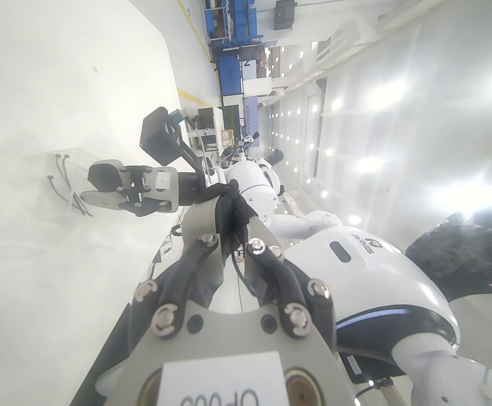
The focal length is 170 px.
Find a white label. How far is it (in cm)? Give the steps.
Location: (251, 380)
Edges: (162, 378), (283, 378)
Size in the image = 283 - 162 = 121 px
Actual size ≈ 3.2 cm
Depth = focal length · actual size / size in the image = 170 · 3.2 / 121 = 4.5 cm
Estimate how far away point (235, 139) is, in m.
2.867
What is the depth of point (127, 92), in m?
0.405
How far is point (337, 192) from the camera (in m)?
5.378
